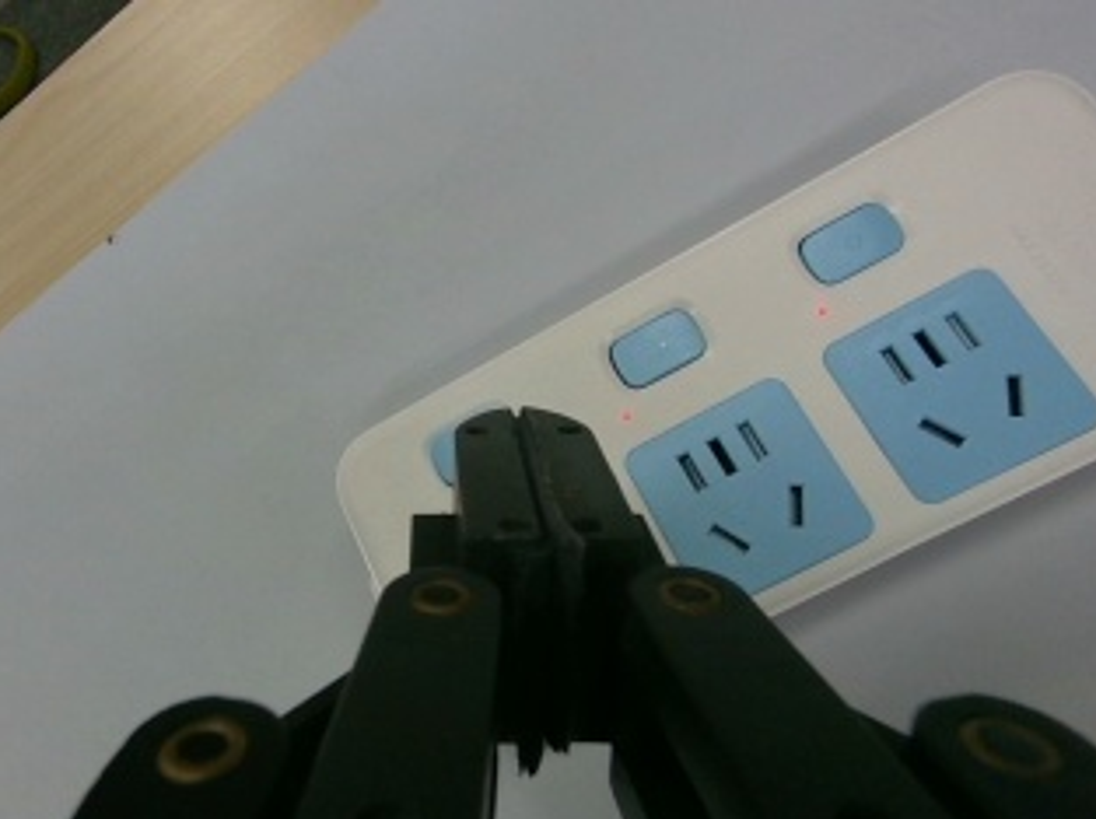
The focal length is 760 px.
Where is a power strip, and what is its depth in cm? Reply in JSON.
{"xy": [912, 341], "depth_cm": 14.0}
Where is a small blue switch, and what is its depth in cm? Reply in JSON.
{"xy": [859, 236], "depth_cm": 14.7}
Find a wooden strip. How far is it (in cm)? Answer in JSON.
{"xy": [183, 64], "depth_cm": 27.5}
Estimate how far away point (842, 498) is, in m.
0.14
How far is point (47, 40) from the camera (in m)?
1.36
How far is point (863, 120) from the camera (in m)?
0.18
